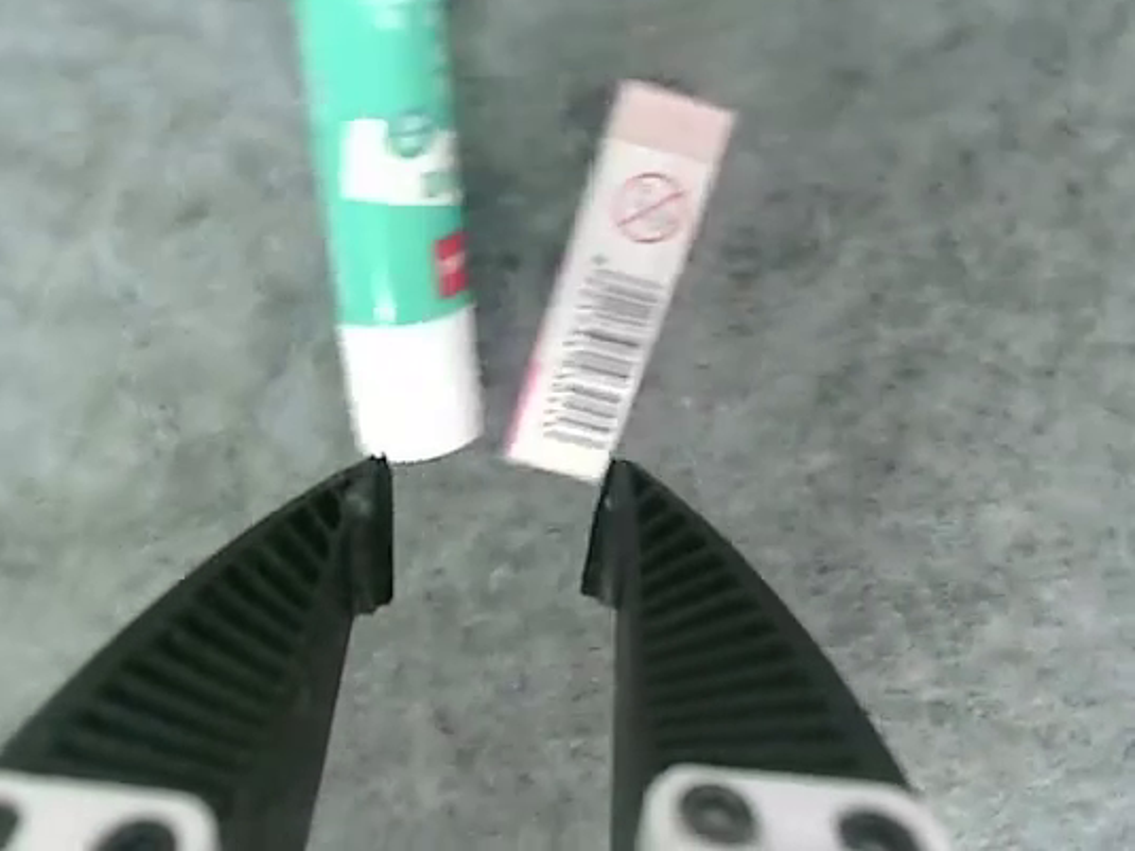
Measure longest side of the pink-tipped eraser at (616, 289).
roughly 6.1 centimetres
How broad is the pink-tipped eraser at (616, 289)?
roughly 1.7 centimetres
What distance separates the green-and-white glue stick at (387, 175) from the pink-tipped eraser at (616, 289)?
roughly 3.9 centimetres
